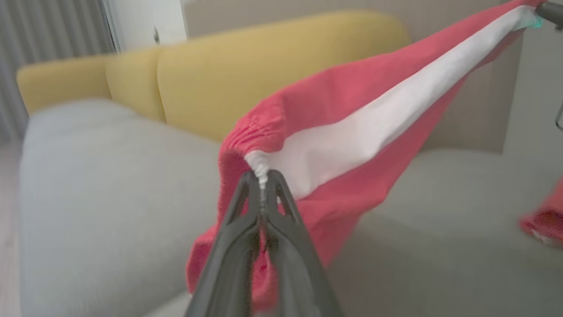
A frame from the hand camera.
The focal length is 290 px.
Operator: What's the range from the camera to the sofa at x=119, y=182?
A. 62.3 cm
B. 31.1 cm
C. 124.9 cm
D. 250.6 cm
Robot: A
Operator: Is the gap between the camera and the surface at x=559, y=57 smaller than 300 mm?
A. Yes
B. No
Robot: B
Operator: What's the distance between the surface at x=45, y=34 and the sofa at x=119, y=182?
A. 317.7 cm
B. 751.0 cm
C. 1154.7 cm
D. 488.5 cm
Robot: A
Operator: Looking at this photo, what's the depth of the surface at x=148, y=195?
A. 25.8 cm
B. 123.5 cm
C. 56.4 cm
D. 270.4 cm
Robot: C
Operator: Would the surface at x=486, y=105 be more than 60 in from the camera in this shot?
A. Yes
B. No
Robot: B
